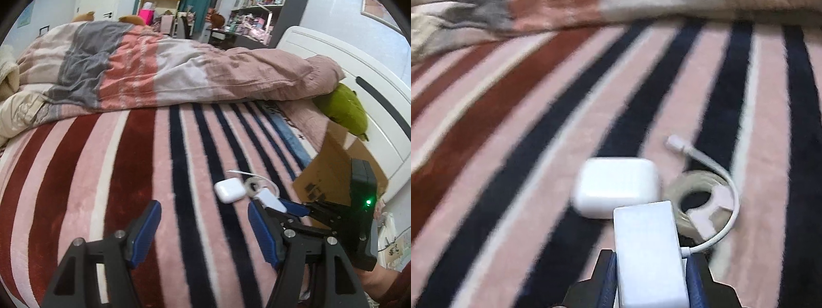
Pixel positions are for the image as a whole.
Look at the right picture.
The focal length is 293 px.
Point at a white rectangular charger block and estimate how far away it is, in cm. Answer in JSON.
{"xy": [650, 266], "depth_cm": 10.8}
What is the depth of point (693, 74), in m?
0.26
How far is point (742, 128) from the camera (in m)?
0.21
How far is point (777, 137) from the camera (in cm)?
20.3
